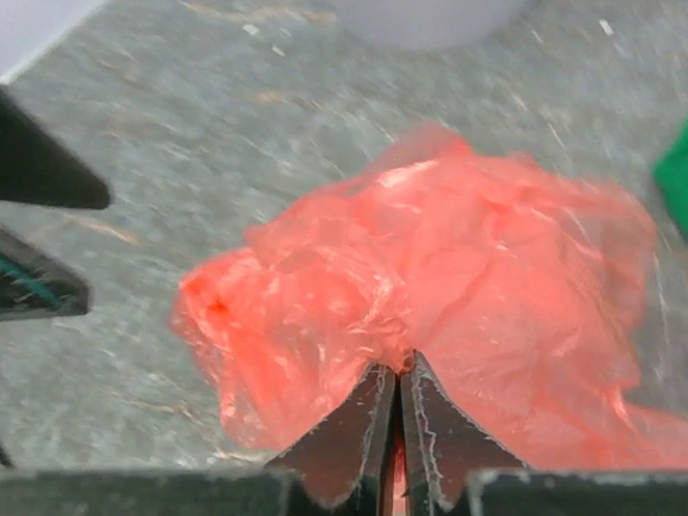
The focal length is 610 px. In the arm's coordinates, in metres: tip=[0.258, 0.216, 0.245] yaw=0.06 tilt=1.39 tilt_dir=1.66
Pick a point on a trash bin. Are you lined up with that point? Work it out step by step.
Trash bin: at (417, 3)
Spot straight below the gripper: (472, 512)
Gap right in the picture ~ -0.016 m
Gap up in the picture ~ 0.364 m
Picture right, in the arm's axes = (cos(yaw), sin(yaw)) = (cos(0.06), sin(0.06)) = (0.998, 0.060)
Picture up, in the arm's axes = (-sin(yaw), cos(yaw)) = (-0.060, 0.998)
Move = gap right * picture right + gap up * picture up = -0.016 * (0.998, 0.060) + 0.364 * (-0.060, 0.998) = (-0.038, 0.362) m
New position = tip + move = (0.258, 0.216) + (-0.038, 0.362) = (0.220, 0.578) m
Length of the move = sqrt((-0.038)**2 + 0.362**2) = 0.364 m
Lined up (within 0.02 m)? 0.364 >= 0.02, so no
